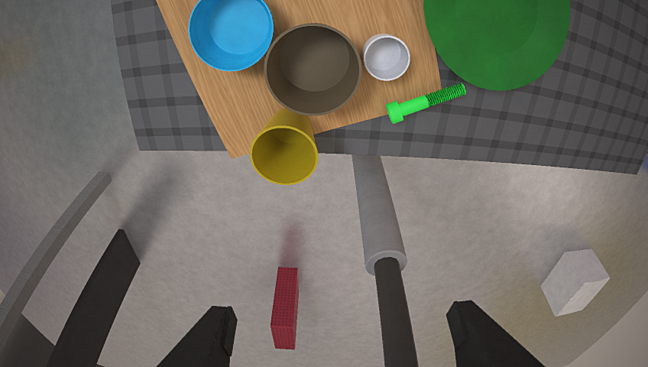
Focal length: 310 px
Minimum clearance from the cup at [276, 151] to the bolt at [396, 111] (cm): 11.1
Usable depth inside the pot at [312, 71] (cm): 6.6
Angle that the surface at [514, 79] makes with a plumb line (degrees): 67
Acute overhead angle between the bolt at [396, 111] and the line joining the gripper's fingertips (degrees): 24
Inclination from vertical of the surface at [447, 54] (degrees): 68
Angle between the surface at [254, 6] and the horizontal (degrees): 0
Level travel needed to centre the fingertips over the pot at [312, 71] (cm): 2.7
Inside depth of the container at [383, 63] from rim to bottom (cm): 3.5
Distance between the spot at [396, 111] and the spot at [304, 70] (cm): 14.2
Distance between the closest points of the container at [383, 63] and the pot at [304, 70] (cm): 0.9
